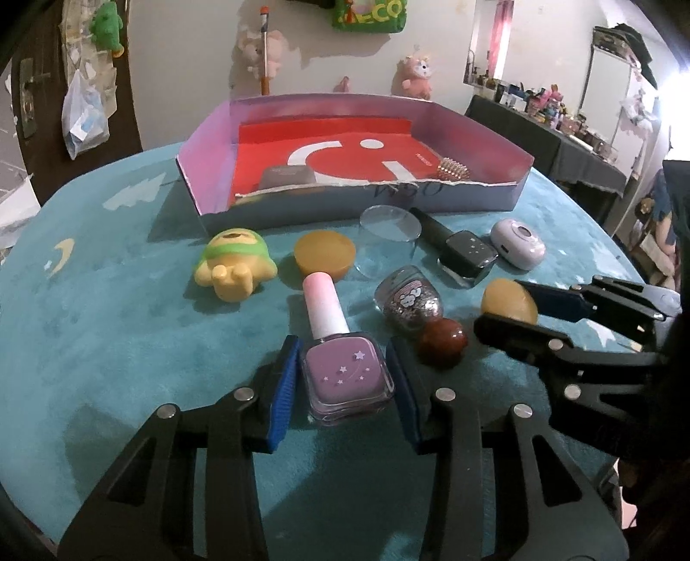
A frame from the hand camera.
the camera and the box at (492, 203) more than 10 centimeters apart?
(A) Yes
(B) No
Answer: A
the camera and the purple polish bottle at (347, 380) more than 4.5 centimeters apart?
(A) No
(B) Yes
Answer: B
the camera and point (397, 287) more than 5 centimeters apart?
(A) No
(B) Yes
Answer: B
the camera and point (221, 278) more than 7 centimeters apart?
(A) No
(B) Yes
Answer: B
